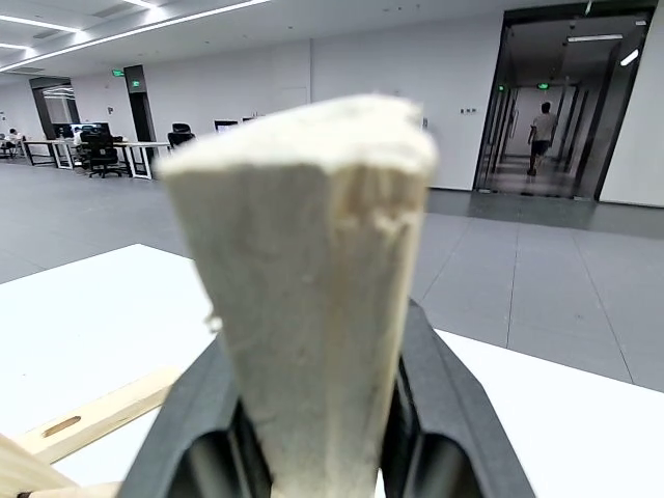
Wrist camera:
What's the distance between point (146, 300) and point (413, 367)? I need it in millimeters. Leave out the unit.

556

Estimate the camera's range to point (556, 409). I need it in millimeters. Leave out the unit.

311

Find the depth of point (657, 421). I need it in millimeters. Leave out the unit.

293

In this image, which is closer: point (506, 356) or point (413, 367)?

point (413, 367)

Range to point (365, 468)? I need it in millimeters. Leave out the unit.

65

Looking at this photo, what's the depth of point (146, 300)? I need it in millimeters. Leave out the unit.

513

